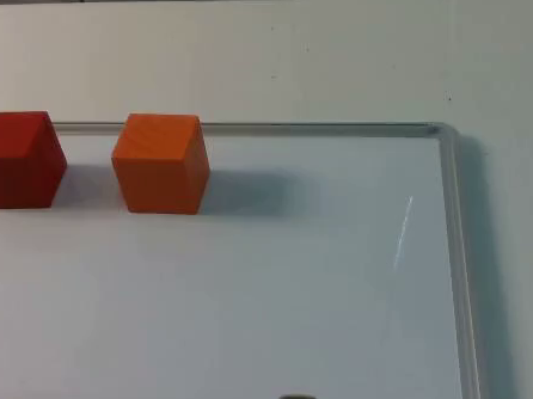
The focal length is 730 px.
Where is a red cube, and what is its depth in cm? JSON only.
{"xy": [14, 155], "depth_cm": 48.6}
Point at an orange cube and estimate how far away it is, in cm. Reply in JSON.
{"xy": [160, 163], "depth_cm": 47.8}
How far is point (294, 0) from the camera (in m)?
0.720
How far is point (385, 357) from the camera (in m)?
0.430
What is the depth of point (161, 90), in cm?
62.5
